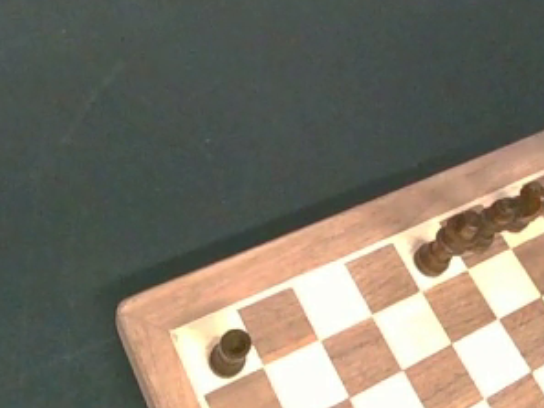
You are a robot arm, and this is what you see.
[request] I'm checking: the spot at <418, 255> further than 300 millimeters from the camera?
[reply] yes
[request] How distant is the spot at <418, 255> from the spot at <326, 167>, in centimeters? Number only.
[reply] 8.1
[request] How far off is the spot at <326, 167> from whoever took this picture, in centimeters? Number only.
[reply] 42.3
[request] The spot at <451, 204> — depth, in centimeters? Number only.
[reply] 39.8
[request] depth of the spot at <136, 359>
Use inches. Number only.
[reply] 13.1
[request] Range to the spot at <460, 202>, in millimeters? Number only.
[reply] 400
